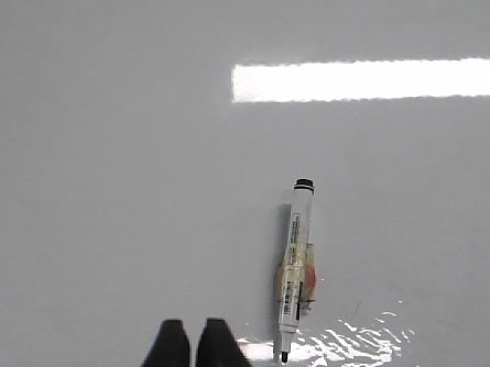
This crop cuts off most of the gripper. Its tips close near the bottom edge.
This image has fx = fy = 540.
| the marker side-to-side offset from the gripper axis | right by 7.9 centimeters |
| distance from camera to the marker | 40.1 centimeters |
